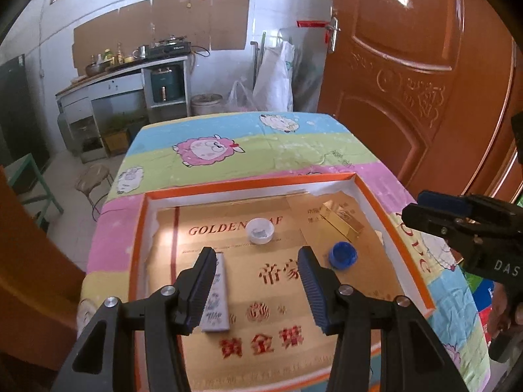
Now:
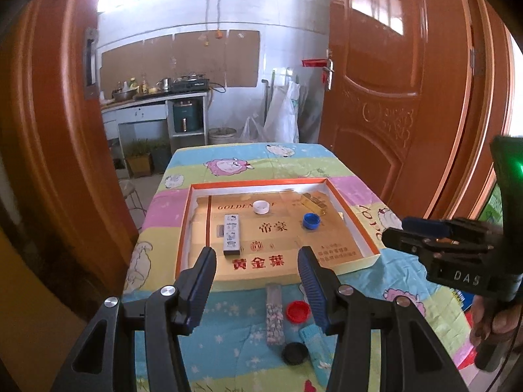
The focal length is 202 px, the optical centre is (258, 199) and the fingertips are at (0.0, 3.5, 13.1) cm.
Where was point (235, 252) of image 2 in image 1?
[221, 331]
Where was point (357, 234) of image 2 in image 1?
[403, 271]
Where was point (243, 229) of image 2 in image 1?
[233, 278]
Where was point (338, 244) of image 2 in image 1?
[379, 291]
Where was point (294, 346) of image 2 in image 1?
out of view
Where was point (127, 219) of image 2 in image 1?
[61, 259]
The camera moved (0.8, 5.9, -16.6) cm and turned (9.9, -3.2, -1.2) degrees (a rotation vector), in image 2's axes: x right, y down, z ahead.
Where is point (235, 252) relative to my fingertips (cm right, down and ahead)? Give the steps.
Same point in image 1: (221, 331)
Lens distortion: too large to triangulate
Estimated depth ≈ 29.3 cm
Right of the camera ≈ -3.4 cm
Down from the camera ≈ 7.9 cm
Offset = (right, down, depth) - fingertips = (-3.4, 7.9, 29.3) - (0.0, 3.5, 13.1) = (-3.4, 4.4, 16.2) cm
Between the fingers? no
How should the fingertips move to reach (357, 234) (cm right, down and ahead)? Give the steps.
Same point in image 1: (403, 271)
Lens distortion: too large to triangulate
Estimated depth ≈ 32.5 cm
Right of the camera ≈ 17.5 cm
Down from the camera ≈ 6.3 cm
Offset = (right, down, depth) - fingertips = (17.5, 6.3, 32.5) - (0.0, 3.5, 13.1) = (17.5, 2.8, 19.4) cm
Between the fingers? no
